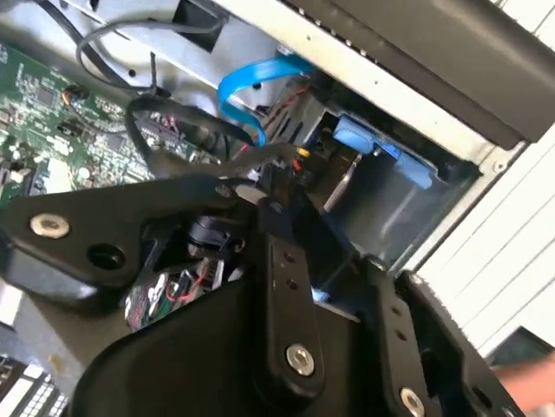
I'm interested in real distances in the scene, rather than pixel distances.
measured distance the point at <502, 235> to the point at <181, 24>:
341 millimeters
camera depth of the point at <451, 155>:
142 millimeters
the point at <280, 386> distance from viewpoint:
60 millimeters
